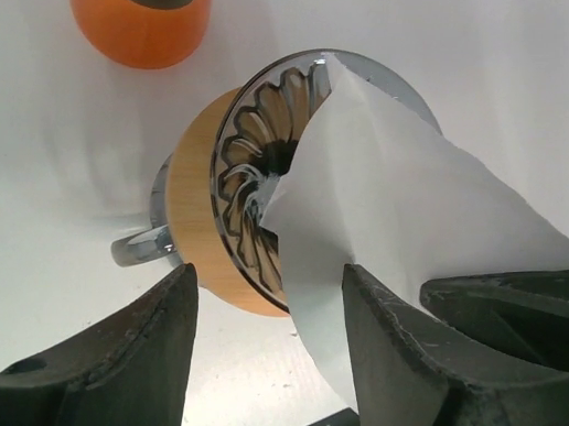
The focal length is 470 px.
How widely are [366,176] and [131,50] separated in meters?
0.23

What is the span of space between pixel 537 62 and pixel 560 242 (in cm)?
41.4

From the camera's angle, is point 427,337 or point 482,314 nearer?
point 427,337

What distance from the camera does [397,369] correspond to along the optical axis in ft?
0.30

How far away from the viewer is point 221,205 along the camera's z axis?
0.18m

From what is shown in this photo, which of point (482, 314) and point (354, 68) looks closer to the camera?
point (482, 314)

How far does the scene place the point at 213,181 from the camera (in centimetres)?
16.9

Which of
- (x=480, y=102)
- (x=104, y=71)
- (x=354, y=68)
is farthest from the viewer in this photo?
(x=480, y=102)

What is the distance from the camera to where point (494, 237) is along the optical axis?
0.431ft

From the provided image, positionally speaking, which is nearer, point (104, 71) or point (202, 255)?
point (202, 255)

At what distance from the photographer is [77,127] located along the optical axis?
0.990 feet

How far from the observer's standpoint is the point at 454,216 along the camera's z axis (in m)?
0.13

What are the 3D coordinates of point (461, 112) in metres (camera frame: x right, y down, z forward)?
(0.158, -0.090, 0.427)

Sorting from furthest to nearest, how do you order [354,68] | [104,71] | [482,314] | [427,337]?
[104,71]
[354,68]
[482,314]
[427,337]

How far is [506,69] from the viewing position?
0.45 m

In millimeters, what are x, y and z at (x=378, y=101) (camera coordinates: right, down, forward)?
(24, -29, 123)

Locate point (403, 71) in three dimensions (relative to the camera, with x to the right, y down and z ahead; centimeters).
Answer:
(10.1, -12.1, 40.5)

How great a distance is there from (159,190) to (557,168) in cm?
38.8

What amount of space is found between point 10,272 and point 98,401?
0.25m

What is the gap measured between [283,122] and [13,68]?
0.19m

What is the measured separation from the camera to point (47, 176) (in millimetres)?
294

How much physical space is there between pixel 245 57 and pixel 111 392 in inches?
12.19

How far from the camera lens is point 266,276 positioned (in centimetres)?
18.7
